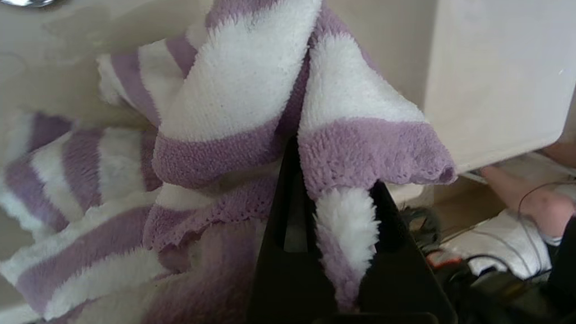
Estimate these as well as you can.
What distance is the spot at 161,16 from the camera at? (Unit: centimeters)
31.0
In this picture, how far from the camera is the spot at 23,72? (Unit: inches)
10.9
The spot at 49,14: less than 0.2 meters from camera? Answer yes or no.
no
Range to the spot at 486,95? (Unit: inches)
18.4
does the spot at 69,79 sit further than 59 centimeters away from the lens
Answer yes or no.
no
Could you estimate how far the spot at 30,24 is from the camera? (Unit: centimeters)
27.1
